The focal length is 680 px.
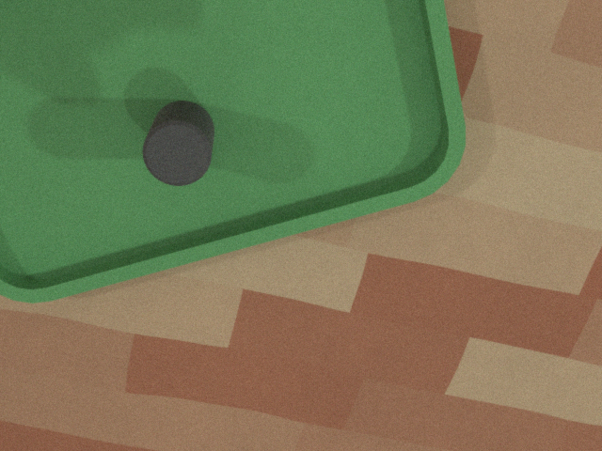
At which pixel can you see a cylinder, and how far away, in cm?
[180, 144], 24.0 cm

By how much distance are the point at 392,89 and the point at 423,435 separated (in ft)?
0.583

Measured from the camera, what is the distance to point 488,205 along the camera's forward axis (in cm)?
29.8

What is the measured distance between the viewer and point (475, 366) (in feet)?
1.088

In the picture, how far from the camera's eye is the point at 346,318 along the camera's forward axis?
31.5 centimetres

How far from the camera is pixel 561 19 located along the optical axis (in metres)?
0.268

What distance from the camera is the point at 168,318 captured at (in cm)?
30.8

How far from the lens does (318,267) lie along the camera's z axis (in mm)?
303

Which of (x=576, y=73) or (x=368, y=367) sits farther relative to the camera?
(x=368, y=367)

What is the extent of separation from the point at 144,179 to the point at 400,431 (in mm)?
179

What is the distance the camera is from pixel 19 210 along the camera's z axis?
278mm

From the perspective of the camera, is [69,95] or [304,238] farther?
[304,238]

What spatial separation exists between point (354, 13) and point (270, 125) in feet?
0.174

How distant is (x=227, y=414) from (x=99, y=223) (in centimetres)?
11.6

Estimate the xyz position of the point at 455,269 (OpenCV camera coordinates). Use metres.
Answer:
(0.069, 0.020, 0.309)

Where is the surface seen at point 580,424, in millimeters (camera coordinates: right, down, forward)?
(140, 100, 351)

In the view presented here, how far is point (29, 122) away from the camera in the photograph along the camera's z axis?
26.4 centimetres

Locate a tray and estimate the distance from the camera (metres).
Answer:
(89, 92), 0.261 metres
